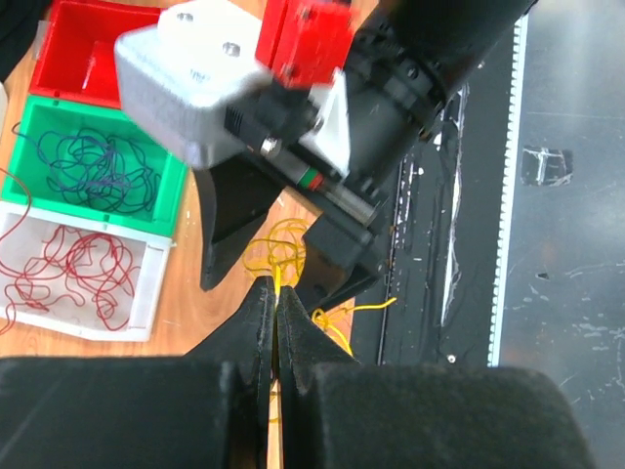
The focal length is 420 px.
> Of the two upright gridlines in a rule-of-thirds overlay, which one, right or left, is closer to the red tray located at <75, 72>?
left
> Could the gripper sweep through the whole left half of the photo and hit the part of the red tray located at <75, 72>?
yes
> Suppose two copies of the green tray located at <52, 114> slid sideways at the same speed in opposite directions. Which way, right or left, is the one that exits the photo first going?
left
